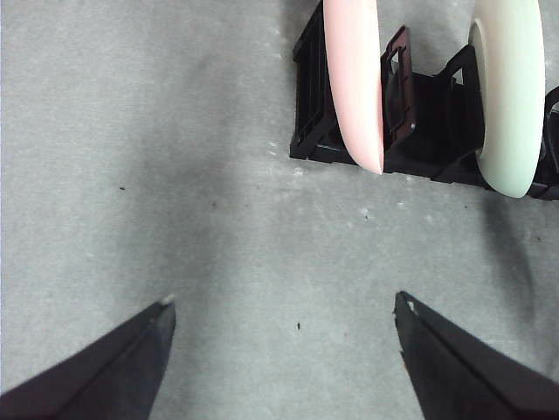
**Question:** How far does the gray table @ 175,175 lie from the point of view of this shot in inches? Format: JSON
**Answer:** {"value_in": 13.0}

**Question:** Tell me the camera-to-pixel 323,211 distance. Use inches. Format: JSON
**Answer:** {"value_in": 14.4}

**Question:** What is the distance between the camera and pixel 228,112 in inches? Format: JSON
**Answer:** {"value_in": 14.3}

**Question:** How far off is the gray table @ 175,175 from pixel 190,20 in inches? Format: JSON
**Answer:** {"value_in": 6.2}

